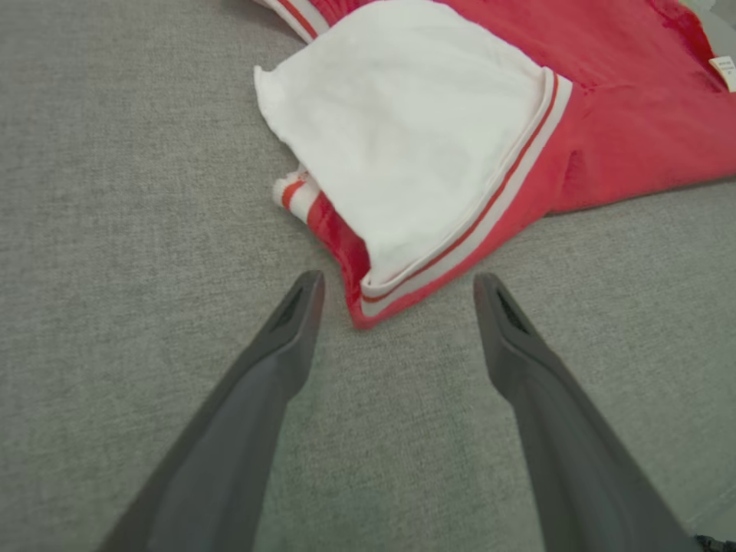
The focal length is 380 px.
<question>Estimate the camera's range to pixel (x=592, y=330). Report lengths in m.</question>
<answer>Around 0.157 meters.</answer>
<question>camera to pixel (x=343, y=27) distance pls
Report lengths in m.</question>
<answer>Around 0.154 meters.</answer>
<question>What is the depth value of pixel (x=400, y=314) in m?</question>
<answer>Around 0.139 meters.</answer>
